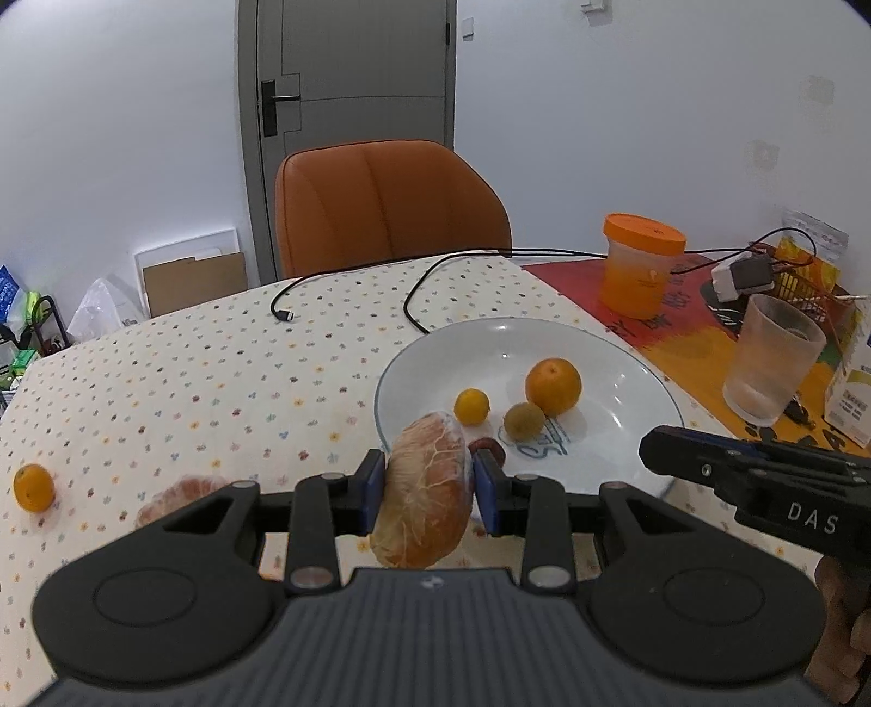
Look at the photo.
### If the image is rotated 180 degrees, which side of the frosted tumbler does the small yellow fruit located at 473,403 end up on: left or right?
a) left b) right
b) right

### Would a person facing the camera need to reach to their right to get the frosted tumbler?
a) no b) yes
a) no

